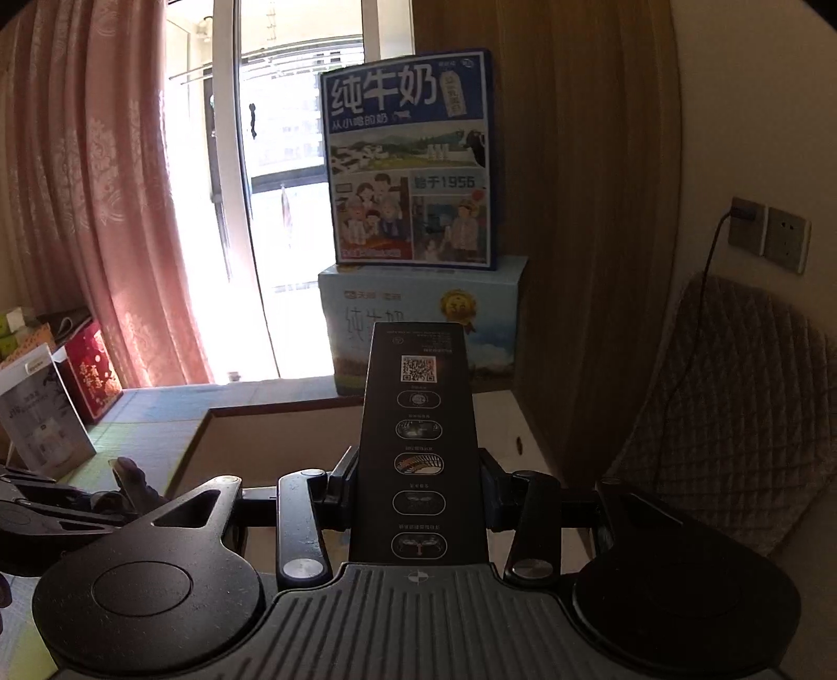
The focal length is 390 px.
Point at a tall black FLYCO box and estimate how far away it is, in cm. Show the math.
Pixel: (418, 445)
Opposite edges: (360, 444), (477, 444)
Size in the image = 477 − 360 = 117 px
Real size ≈ 3.7 cm
Distance = focal length × real size ÷ size in the image = 390 × 3.7 ÷ 117 = 12.3 cm
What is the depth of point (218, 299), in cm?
151.0
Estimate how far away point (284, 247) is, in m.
1.56
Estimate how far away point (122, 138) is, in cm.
100.3
